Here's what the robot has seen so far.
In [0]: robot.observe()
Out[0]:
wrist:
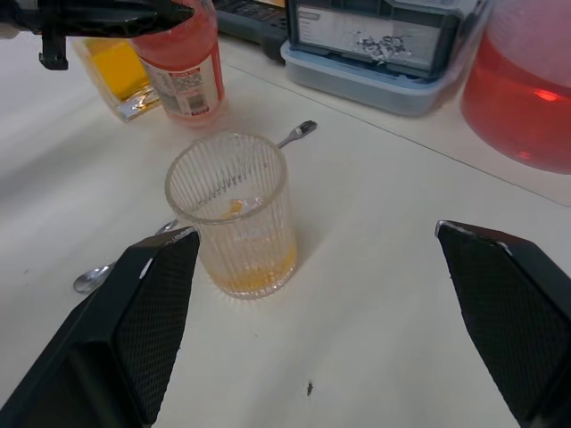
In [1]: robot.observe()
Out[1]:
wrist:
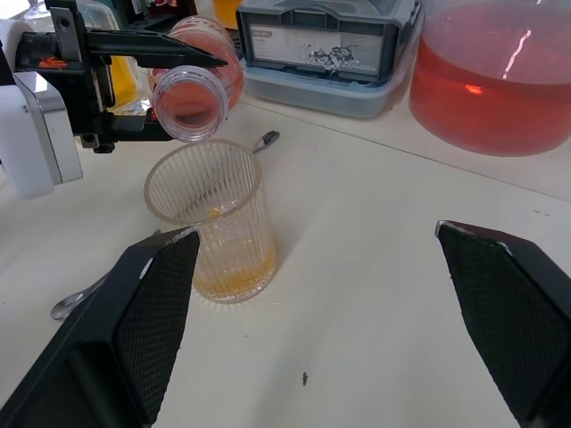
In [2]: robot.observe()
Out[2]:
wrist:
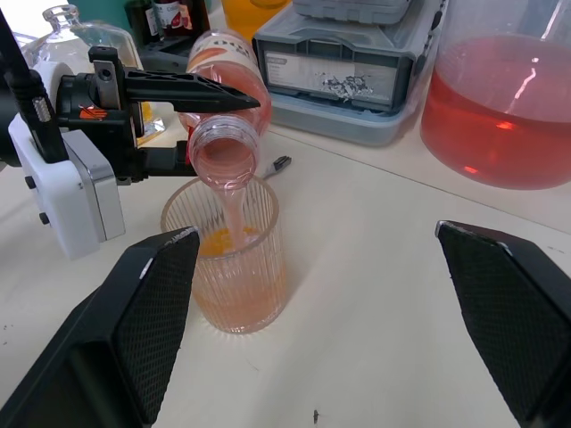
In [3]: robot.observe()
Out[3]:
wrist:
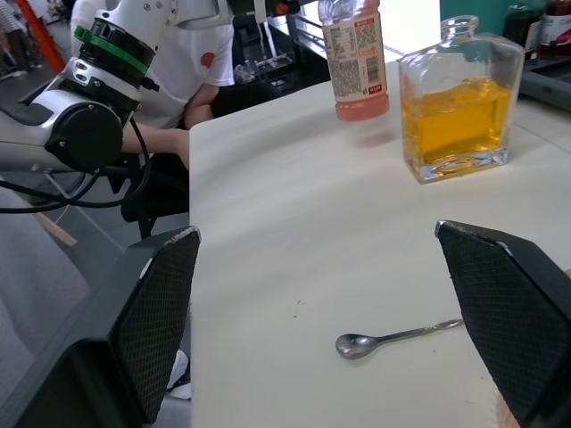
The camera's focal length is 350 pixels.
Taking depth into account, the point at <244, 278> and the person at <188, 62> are eighty centimetres apart.
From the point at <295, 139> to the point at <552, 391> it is forty-four centimetres.
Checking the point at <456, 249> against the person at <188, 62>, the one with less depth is the point at <456, 249>.
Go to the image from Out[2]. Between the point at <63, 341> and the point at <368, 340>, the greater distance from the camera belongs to the point at <368, 340>.
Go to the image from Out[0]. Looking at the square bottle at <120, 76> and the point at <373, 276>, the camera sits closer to the point at <373, 276>.
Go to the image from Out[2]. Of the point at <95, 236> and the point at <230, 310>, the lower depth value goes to the point at <95, 236>.
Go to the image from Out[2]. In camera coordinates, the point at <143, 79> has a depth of eighteen centimetres.
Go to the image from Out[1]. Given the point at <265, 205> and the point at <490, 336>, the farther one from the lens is the point at <265, 205>.
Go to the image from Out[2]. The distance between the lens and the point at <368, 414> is twenty-one centimetres.
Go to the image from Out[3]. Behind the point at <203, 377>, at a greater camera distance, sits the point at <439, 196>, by nine centimetres.
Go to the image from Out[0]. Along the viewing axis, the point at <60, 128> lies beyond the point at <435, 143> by five centimetres.
